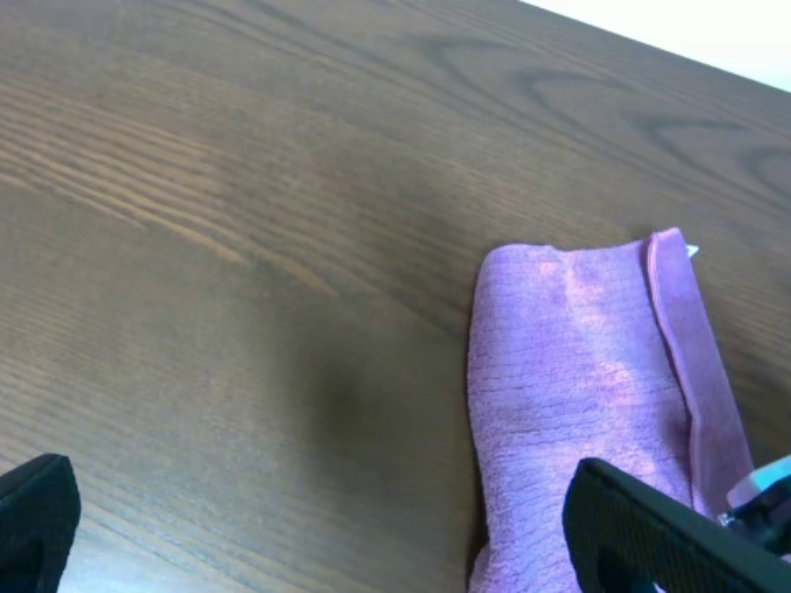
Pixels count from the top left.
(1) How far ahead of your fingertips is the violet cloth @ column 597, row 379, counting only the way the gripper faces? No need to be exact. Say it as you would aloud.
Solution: two hundred twenty-three millimetres
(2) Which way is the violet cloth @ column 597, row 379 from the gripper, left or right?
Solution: right
